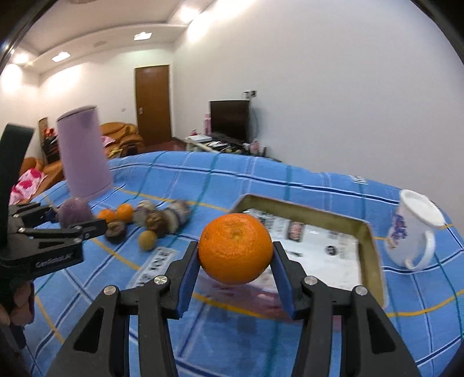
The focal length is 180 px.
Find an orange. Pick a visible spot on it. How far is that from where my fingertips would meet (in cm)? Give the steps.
Where the fingertips would meet: pixel (235, 249), depth ~ 12.9 cm
Orange: pixel (235, 249), depth ~ 9.5 cm
Forward = object depth - fingertip depth = 9.5 - 12.9 = -3.4 cm
Right of the fingertips ~ 0.0 cm
Down from the fingertips ~ -1.0 cm
Distance = sqrt(forward**2 + right**2 + down**2) = sqrt((-3.4)**2 + 0.0**2 + (-1.0)**2) = 3.5 cm
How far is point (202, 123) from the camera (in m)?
2.716
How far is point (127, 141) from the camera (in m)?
2.818
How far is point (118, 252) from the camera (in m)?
0.214
